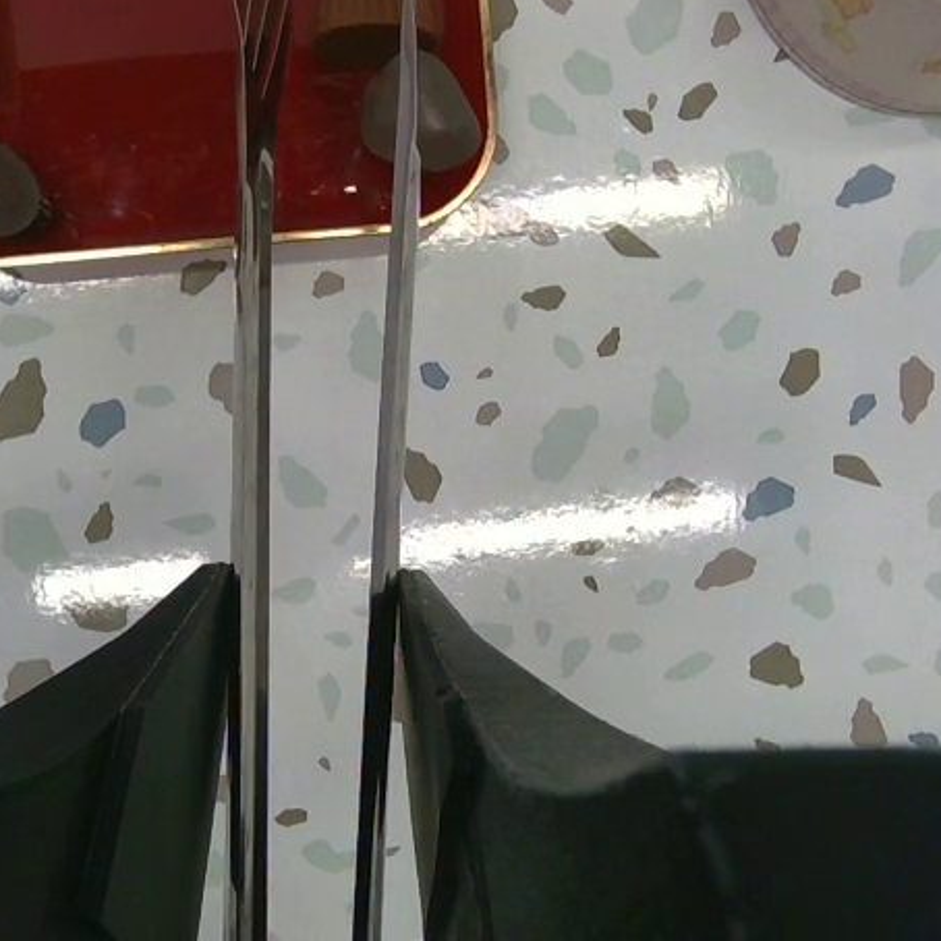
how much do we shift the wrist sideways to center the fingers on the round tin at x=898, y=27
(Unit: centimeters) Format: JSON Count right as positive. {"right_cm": 15}
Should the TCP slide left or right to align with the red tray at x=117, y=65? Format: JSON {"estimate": "left"}
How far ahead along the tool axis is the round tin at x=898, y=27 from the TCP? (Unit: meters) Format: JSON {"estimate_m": 0.14}
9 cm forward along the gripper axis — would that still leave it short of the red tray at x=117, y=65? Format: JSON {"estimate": true}
